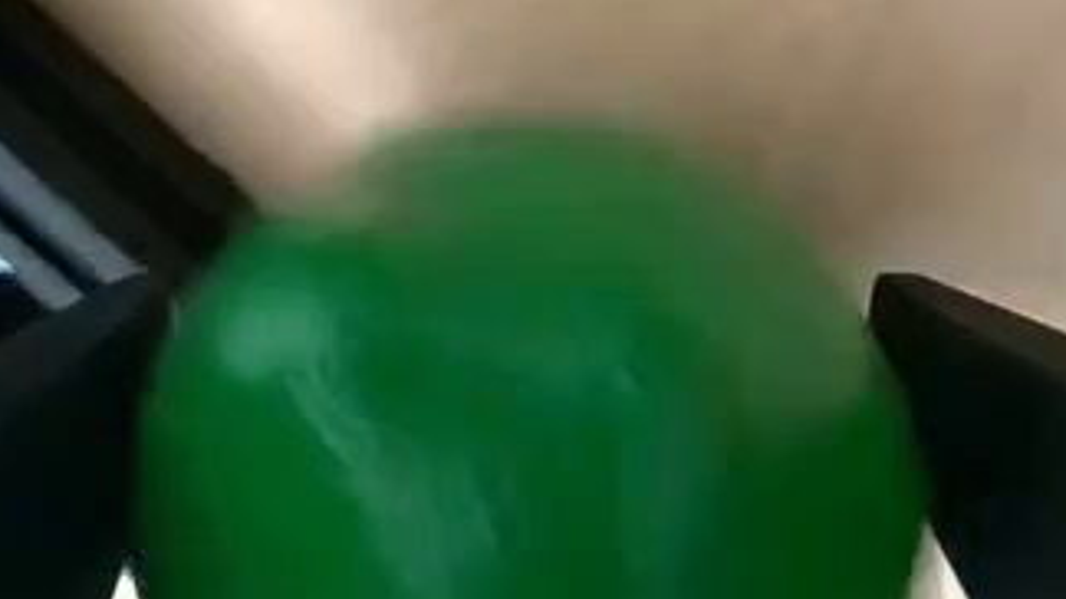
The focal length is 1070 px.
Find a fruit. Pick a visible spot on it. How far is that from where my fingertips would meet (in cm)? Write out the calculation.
Where the fingertips would meet: at (518, 337), depth ≈ 11.0 cm
Fruit: at (528, 426), depth ≈ 6.8 cm
Forward = object depth - fingertip depth = 6.8 - 11.0 = -4.2 cm
Right of the fingertips ≈ -0.3 cm
Down from the fingertips ≈ -0.1 cm
Straight-line distance = √(forward² + right² + down²) = √((-4.2)² + (-0.3)² + (-0.1)²) = 4.2 cm
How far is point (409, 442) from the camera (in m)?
0.069
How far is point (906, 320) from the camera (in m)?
0.100
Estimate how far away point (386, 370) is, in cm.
7.1
